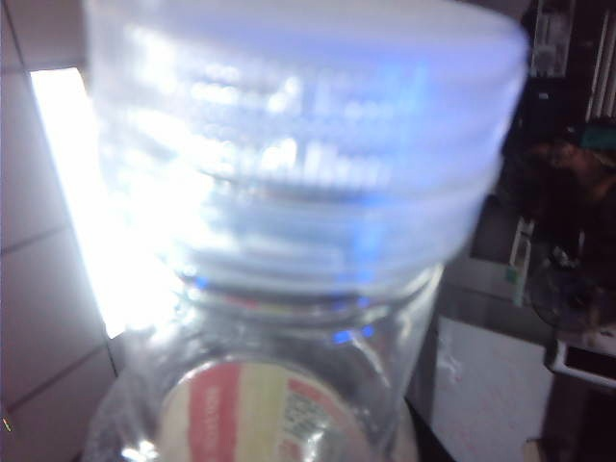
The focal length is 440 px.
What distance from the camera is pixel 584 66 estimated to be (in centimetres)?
240.0

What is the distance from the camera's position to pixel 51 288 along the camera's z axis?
1.660m

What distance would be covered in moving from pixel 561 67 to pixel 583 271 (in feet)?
5.733

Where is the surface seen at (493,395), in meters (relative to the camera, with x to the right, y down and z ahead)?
(1.028, 0.947, 2.517)

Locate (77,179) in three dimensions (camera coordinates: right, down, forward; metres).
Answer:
(-0.923, -0.196, 1.721)

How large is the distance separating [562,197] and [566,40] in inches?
70.66

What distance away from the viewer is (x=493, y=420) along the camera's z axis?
2.537m

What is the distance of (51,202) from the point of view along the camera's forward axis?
161.6 centimetres

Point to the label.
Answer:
[260,423]

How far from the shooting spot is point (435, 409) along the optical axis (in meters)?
2.829

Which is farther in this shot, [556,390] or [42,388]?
[556,390]

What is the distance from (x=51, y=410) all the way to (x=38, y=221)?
76.5cm

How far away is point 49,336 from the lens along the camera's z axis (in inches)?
66.41

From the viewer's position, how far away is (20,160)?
149.2 centimetres

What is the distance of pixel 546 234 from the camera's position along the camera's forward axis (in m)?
1.182

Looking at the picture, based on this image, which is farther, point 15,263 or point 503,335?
point 503,335

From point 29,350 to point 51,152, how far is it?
733 millimetres

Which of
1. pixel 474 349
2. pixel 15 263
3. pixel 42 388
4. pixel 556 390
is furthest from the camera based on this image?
pixel 474 349
